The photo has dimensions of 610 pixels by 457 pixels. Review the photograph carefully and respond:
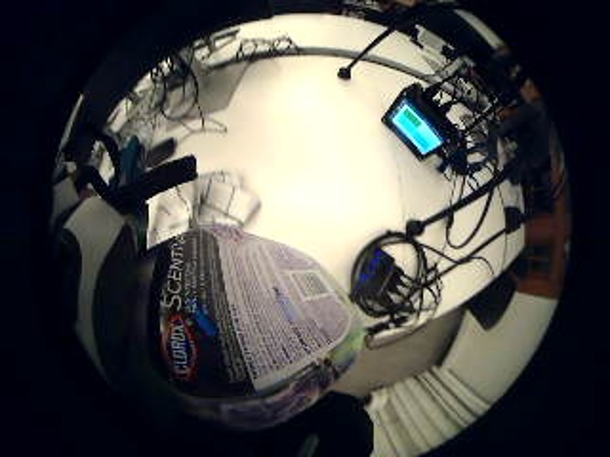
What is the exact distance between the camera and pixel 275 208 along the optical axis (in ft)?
0.818

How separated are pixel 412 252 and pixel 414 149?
21.9 centimetres

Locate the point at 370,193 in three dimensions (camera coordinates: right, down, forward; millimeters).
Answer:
(113, -50, 251)

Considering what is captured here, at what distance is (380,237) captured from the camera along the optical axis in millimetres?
228

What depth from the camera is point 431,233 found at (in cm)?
24.8

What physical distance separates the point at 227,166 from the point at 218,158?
0.113 feet

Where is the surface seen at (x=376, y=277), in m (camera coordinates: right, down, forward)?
(0.103, 0.088, 0.200)

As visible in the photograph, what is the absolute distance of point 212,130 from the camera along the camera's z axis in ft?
0.851

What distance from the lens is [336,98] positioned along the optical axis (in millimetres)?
264

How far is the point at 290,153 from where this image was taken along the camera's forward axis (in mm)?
255

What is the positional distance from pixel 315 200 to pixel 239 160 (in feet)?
0.561

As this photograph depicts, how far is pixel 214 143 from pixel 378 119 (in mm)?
370

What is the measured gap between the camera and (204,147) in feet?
0.842

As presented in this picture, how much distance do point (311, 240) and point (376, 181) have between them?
0.538ft

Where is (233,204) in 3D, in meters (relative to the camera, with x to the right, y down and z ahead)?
(-0.131, -0.027, 0.230)

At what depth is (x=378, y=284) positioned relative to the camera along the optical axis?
0.629ft

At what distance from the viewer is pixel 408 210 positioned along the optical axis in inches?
9.82

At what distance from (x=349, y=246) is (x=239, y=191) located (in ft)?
0.718
